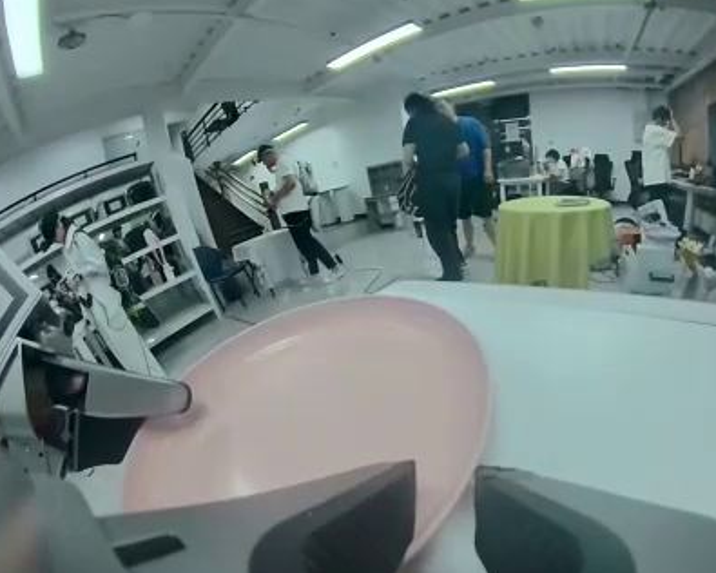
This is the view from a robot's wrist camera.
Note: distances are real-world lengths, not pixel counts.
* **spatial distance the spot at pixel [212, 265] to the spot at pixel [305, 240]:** 1211 mm
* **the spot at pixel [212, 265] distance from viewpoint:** 3460 mm
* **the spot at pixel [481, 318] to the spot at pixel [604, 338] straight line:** 114 mm
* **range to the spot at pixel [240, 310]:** 3285 mm
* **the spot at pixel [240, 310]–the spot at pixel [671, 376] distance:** 3572 mm
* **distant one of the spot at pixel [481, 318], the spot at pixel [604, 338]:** the spot at pixel [481, 318]
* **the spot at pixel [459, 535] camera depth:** 84 mm
